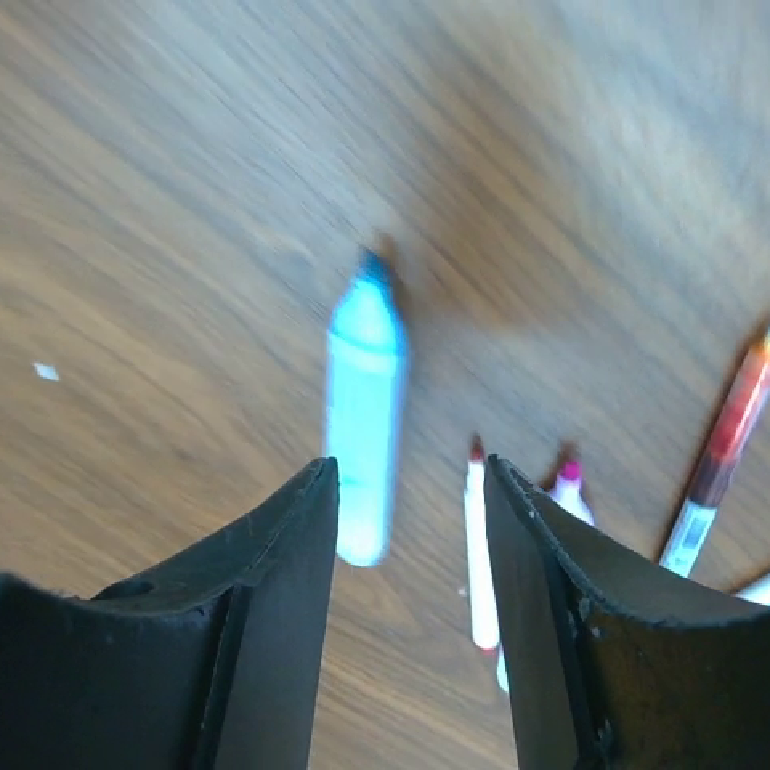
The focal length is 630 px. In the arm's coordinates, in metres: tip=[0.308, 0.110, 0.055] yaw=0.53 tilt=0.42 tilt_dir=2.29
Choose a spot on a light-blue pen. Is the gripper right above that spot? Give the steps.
Light-blue pen: at (368, 348)
Going straight down, the gripper lands at: (424, 379)
Offset right in the picture ≈ -0.014 m
Offset up in the picture ≈ 0.018 m
Picture right, in the arm's axes = (cos(yaw), sin(yaw)) = (cos(0.53), sin(0.53)) = (0.863, 0.506)
Picture up, in the arm's axes = (-sin(yaw), cos(yaw)) = (-0.506, 0.863)
Move = offset right · picture right + offset up · picture up = -0.014 · (0.863, 0.506) + 0.018 · (-0.506, 0.863) = (-0.021, 0.008) m
Target = tip + move = (0.308, 0.110) + (-0.021, 0.008) = (0.287, 0.118) m
Distance to move = √((-0.021)² + 0.008²) = 0.022 m
Lined up (within 0.02 m)? 0.022 ≥ 0.02, so no
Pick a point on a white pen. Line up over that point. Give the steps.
White pen: at (475, 568)
Going straight down, the gripper lands at: (424, 379)
Offset right in the picture ≈ 0.019 m
Offset up in the picture ≈ -0.069 m
Picture right, in the arm's axes = (cos(yaw), sin(yaw)) = (cos(0.53), sin(0.53)) = (0.863, 0.506)
Picture up, in the arm's axes = (-sin(yaw), cos(yaw)) = (-0.506, 0.863)
Move = offset right · picture right + offset up · picture up = 0.019 · (0.863, 0.506) + (-0.069) · (-0.506, 0.863) = (0.051, -0.050) m
Target = tip + move = (0.308, 0.110) + (0.051, -0.050) = (0.359, 0.060) m
Distance to move = √(0.051² + (-0.050)²) = 0.071 m
Lined up before moving (within 0.02 m)? 0.071 ≥ 0.02, so no
